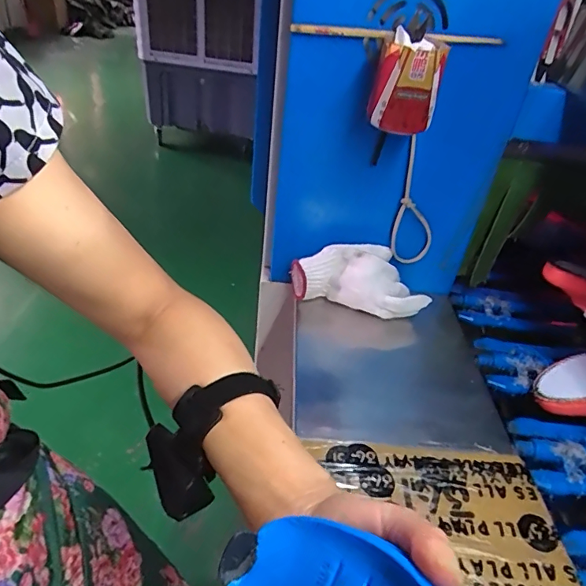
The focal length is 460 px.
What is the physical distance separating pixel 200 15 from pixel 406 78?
8.260 ft

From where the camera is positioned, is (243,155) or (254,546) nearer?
(254,546)

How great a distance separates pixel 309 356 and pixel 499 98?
0.48m

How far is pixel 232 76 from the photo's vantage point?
102.77 inches

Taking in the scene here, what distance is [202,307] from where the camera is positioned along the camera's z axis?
0.40 meters

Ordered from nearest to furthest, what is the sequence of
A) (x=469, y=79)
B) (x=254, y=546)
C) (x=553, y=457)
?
(x=254, y=546) → (x=553, y=457) → (x=469, y=79)

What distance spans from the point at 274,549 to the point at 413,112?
42.9cm

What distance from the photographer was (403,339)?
0.66 m

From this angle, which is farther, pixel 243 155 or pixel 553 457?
pixel 243 155

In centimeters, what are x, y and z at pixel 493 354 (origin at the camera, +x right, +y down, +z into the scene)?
(28.2, 8.6, 65.0)

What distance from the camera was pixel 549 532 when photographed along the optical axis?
0.42 meters

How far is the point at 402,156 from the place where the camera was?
57.1 cm

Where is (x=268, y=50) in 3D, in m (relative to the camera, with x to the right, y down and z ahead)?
(-0.032, -0.317, 0.602)

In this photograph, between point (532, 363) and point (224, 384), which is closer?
point (224, 384)

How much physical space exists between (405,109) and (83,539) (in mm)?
503

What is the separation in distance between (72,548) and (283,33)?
1.816 feet

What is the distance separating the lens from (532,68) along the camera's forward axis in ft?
1.85

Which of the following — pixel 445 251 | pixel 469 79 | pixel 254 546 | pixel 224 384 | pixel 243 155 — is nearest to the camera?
pixel 254 546

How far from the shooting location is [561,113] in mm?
538

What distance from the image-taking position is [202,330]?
0.37m

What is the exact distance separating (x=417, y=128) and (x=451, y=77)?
149 millimetres

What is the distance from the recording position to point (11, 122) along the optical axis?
230 mm

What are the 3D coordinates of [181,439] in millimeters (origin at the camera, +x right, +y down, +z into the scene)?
(-82, 107, 338)
